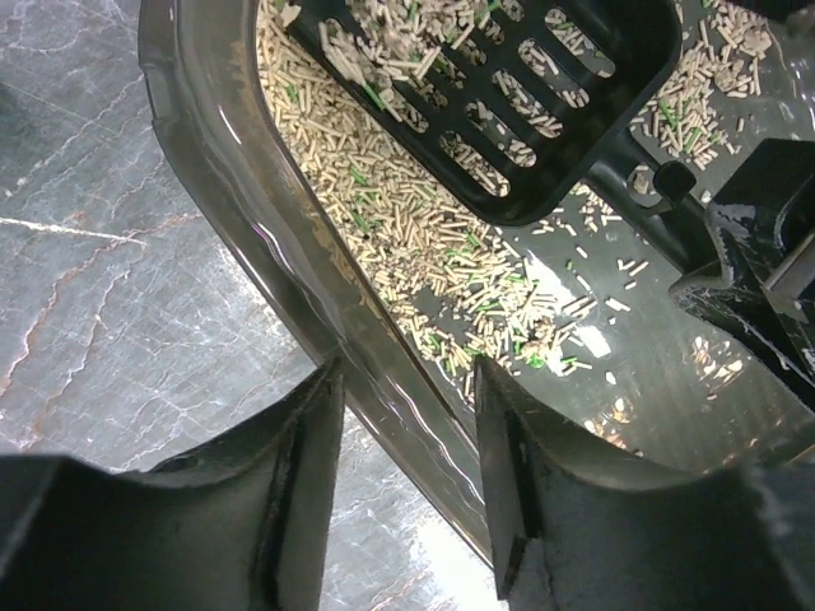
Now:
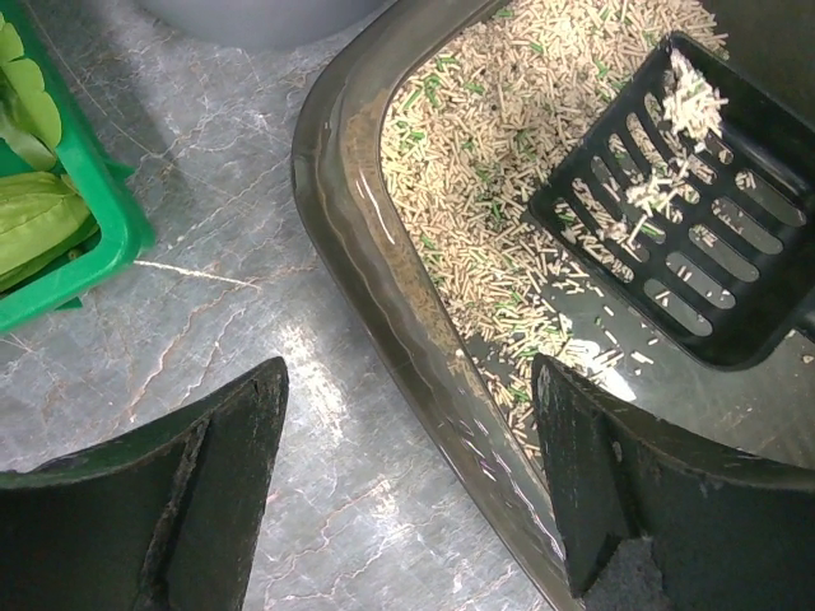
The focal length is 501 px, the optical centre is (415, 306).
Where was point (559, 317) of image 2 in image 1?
[524, 263]
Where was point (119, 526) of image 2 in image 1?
on the gripper
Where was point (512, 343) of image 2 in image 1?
[468, 295]
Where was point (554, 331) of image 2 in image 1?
[518, 279]
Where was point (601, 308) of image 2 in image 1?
[573, 249]
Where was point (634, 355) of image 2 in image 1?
[609, 302]
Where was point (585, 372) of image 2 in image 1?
[553, 324]
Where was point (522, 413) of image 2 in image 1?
hidden
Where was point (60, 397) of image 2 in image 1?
out of view
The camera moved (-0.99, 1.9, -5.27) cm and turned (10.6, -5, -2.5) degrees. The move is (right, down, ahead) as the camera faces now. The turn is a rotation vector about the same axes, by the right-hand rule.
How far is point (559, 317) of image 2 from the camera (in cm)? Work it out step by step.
Match in image 1: (524, 263)
Lens distortion: small
Without the rotation = (524, 263) rotated by (-10.6, 5, 2.5) degrees = (571, 362)
Parallax in y = 362 − 317 = 45 px
Pixels from centre = 362 − 306 = 56 px
Depth = (focal length × move down − pixels from centre × move ahead) ÷ parallax = (501 × 1.9 − 56 × (-5.27)) ÷ 45 = (951.9 − (-295.12)) ÷ 45 = 1247.02 ÷ 45 = 27.7 cm
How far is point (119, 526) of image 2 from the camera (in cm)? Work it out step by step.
Match in image 1: it moves with the camera, so can't triangulate
Estimated depth ≈ 6.4 cm
